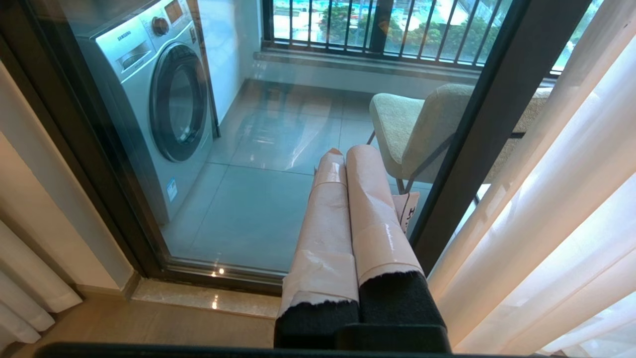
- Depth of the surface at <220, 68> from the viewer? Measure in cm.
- The depth is 68.3 centimetres.
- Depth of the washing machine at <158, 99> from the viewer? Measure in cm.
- The depth is 74.6 centimetres.
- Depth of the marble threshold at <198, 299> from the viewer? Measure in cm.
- The depth is 122.0 centimetres.
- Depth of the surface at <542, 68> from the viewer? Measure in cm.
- The depth is 57.4 centimetres.
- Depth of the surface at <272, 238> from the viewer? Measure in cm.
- The depth is 109.0 centimetres.
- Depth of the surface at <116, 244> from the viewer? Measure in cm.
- The depth is 106.5 centimetres.
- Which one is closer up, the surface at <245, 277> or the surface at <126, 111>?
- Pretty sure it's the surface at <126, 111>.
